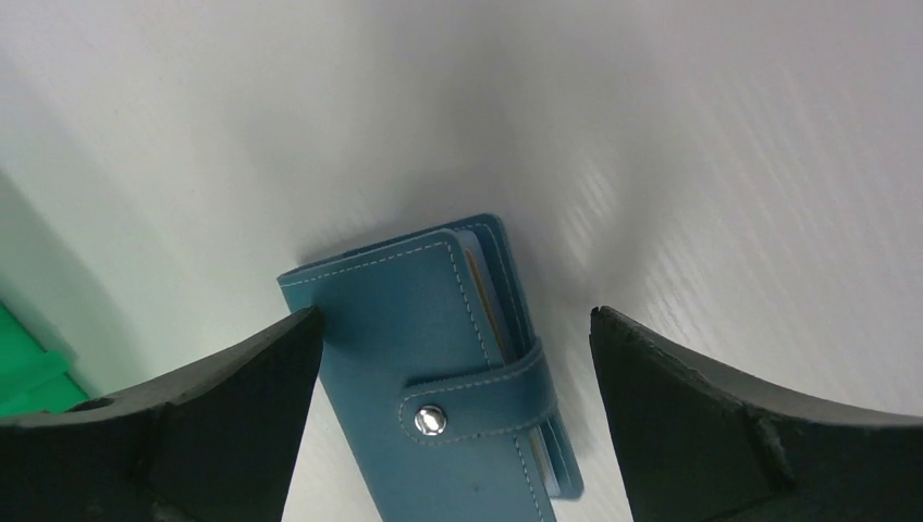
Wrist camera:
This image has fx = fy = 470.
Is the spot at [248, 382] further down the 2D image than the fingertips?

Yes.

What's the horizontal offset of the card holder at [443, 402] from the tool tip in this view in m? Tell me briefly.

0.003 metres left, more or less.

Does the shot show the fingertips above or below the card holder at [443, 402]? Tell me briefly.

The fingertips appear above the card holder at [443, 402] in the shot.

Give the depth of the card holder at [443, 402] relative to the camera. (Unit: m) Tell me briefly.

Approximately 0.138 metres.

